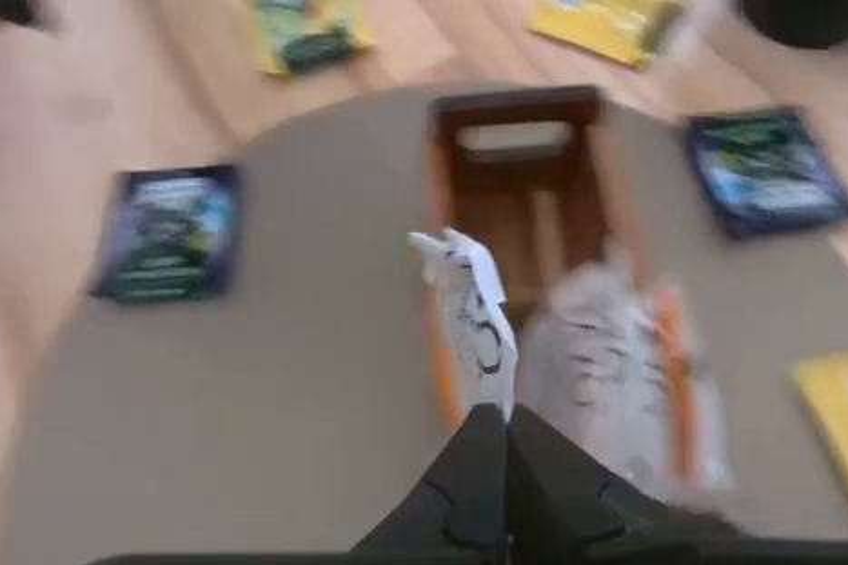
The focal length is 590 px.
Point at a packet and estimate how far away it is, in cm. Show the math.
Position in the image: (618, 28)
Endpoints: (540, 32), (667, 32)
Size in the image = 667 - 540 = 127 px
True size ≈ 7.1 cm
Depth = focal length * true size / size in the image = 590 * 7.1 / 127 = 33.0 cm
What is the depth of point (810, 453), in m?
0.229
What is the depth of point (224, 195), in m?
0.294
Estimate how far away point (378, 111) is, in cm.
31.9
